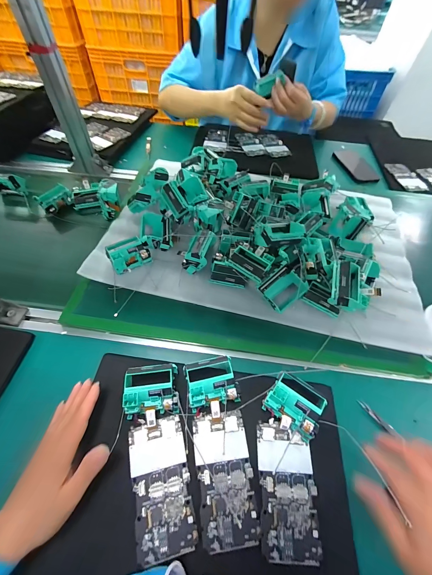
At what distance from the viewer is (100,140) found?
2.246ft

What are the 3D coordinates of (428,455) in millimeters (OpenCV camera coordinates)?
(221, 175, 266)

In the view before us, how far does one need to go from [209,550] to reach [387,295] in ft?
1.495

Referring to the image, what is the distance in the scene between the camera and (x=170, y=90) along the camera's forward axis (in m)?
0.694

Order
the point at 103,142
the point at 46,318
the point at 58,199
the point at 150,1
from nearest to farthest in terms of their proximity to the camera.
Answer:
1. the point at 46,318
2. the point at 58,199
3. the point at 103,142
4. the point at 150,1

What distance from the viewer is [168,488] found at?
29.1 cm

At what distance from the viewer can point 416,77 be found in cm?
127.6

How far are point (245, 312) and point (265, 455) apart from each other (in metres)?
0.235

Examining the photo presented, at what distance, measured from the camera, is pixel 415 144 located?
827 mm

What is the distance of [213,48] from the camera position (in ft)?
2.340

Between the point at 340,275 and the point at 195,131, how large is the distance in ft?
2.287

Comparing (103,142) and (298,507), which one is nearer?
(298,507)

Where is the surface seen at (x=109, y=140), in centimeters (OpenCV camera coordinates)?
(-30.3, -41.8, 68.6)

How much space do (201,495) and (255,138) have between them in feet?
2.843

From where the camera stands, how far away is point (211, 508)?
0.286m

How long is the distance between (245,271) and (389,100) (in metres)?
1.417

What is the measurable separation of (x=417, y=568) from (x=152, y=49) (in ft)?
5.408

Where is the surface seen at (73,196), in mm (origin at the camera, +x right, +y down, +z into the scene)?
(-330, -213, 560)

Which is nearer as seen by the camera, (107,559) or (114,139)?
(107,559)

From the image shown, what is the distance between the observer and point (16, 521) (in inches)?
9.32

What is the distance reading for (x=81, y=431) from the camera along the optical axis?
11.49 inches

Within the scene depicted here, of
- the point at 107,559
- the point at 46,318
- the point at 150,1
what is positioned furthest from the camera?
the point at 150,1

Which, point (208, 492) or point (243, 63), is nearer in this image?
point (208, 492)
